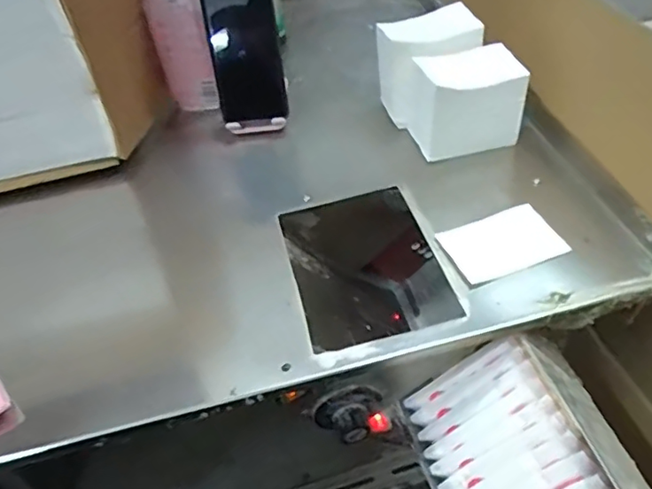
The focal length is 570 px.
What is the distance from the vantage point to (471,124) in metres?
0.566

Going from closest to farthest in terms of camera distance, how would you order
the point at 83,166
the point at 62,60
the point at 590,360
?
the point at 62,60 < the point at 83,166 < the point at 590,360

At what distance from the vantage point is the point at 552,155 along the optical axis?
23.15 inches

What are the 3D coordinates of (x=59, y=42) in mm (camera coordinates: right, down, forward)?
(-240, -184, 531)

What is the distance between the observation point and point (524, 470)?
0.420 meters

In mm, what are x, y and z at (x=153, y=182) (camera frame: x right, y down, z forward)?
(-193, -70, 658)

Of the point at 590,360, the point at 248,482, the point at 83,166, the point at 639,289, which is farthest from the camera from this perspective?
the point at 248,482

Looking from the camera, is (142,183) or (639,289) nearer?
(639,289)

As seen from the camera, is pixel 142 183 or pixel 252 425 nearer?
pixel 142 183

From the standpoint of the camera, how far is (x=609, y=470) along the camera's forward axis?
0.378m

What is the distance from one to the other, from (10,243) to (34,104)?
0.541 feet

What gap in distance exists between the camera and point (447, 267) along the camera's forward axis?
1.619ft

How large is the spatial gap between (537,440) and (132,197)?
48.9 cm

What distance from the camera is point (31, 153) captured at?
0.596m

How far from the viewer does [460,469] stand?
454mm

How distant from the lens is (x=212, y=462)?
3.554 feet

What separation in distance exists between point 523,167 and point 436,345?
0.817ft

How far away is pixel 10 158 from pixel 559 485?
0.579m

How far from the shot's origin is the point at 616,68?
0.472 meters

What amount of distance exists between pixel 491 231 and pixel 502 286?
6.7cm

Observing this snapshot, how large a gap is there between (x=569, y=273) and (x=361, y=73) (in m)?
0.401

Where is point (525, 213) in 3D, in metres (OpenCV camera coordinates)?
(0.187, -0.029, 0.521)

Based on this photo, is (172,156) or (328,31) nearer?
(172,156)
